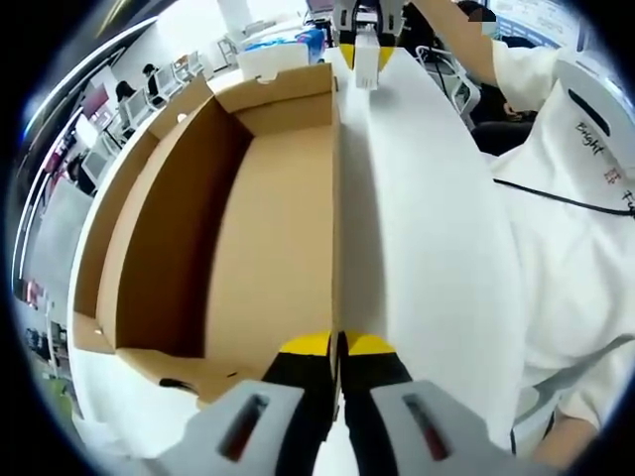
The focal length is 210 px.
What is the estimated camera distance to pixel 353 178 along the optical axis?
0.681 feet

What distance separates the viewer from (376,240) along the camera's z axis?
0.583 ft

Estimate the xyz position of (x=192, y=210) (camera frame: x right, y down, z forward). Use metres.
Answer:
(-0.141, -0.030, 0.175)

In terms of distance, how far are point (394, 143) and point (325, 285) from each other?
0.18 m

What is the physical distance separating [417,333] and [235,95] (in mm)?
311

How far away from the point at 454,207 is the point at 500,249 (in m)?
0.07

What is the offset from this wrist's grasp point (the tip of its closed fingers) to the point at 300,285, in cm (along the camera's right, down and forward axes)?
(-2.4, -1.4, 4.2)

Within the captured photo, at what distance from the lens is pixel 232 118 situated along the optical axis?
22.1 cm

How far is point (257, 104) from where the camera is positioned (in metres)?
0.21

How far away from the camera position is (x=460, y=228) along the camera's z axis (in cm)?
17.1

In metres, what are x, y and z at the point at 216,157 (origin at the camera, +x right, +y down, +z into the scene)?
(-0.138, -0.100, 0.208)

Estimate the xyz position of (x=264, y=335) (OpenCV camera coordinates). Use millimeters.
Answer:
(-56, 77, 152)

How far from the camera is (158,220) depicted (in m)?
0.13

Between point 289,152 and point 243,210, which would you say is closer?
point 243,210

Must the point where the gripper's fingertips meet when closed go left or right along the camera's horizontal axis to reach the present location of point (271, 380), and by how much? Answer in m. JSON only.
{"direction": "left", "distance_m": 0.019}

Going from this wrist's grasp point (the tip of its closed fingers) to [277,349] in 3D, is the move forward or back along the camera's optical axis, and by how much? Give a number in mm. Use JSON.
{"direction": "forward", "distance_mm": 22}

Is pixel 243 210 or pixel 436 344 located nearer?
pixel 436 344

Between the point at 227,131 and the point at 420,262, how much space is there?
0.27m

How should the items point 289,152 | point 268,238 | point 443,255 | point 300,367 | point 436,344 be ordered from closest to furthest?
1. point 300,367
2. point 436,344
3. point 443,255
4. point 268,238
5. point 289,152

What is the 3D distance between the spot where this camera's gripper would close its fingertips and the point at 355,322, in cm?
3.7

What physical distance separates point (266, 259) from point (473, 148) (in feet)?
0.93

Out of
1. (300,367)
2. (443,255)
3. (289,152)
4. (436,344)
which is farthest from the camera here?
(289,152)

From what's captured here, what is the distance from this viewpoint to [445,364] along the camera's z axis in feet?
0.42

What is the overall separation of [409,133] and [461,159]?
0.07 meters

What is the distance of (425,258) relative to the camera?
0.17m

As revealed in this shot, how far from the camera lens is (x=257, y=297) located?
16.5cm
